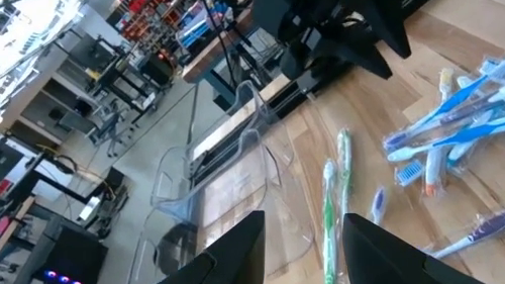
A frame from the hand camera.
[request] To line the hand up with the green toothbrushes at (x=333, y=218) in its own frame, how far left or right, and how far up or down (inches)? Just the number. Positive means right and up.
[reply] [2.3, -5.1]
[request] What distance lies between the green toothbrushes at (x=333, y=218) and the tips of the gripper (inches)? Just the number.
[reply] 11.7
